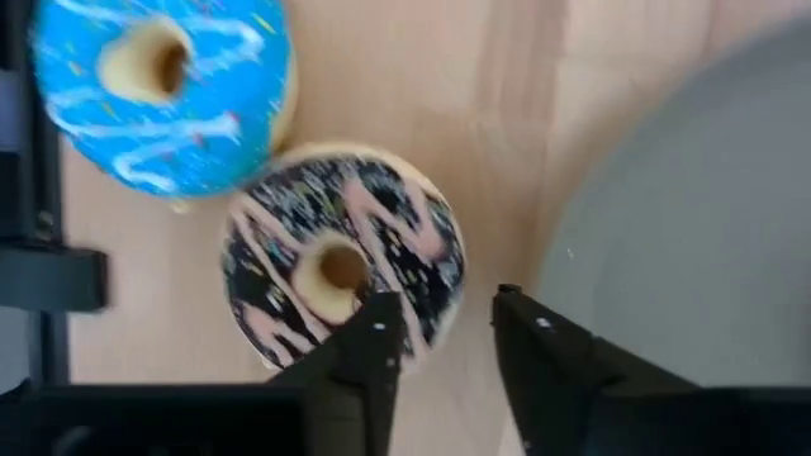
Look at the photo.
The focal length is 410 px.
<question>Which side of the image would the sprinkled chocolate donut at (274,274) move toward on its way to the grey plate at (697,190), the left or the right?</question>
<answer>Right</answer>
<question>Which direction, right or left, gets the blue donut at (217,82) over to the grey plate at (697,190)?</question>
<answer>Right</answer>
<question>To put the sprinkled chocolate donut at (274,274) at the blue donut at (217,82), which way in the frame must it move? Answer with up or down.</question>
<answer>Up</answer>
